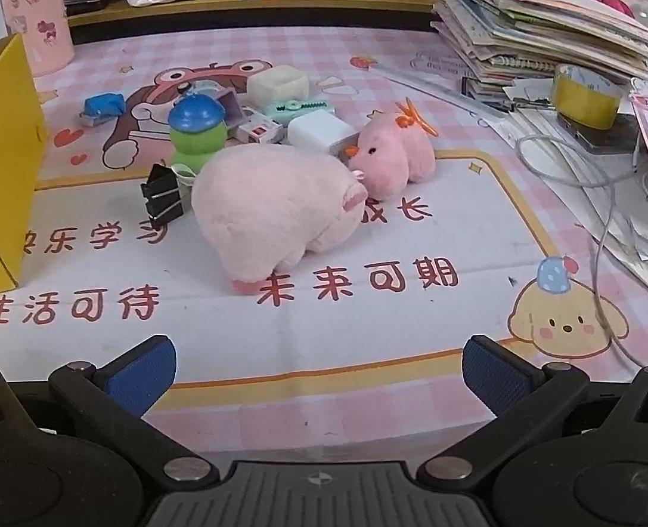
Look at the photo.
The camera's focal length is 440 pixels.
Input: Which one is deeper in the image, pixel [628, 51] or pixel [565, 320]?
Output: pixel [628, 51]
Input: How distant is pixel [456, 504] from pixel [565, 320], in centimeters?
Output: 27.6 cm
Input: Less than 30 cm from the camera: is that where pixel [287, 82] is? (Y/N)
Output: N
